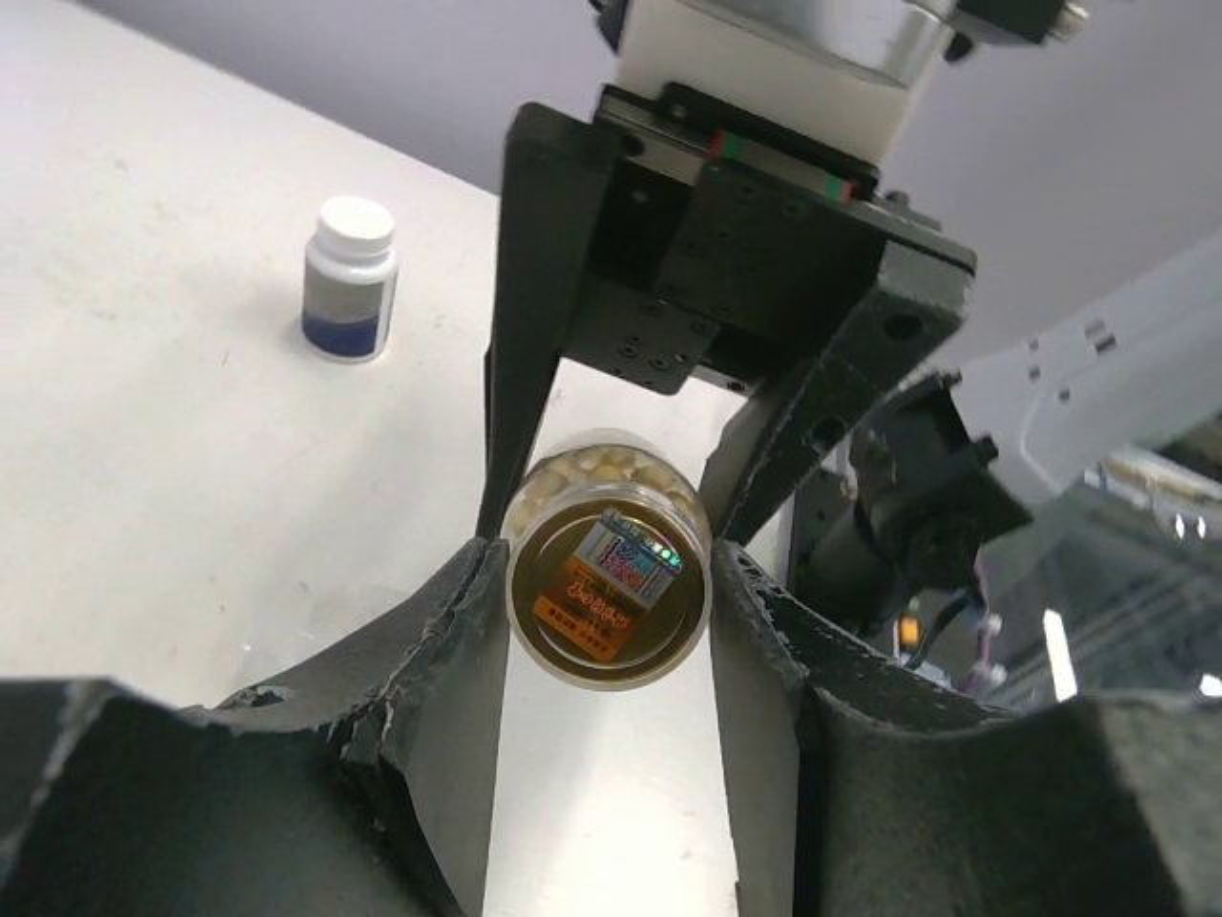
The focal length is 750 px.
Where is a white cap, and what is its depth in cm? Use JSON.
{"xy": [358, 222], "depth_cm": 39.9}
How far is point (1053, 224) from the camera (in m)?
0.587
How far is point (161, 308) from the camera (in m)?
0.426
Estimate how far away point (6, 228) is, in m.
0.426
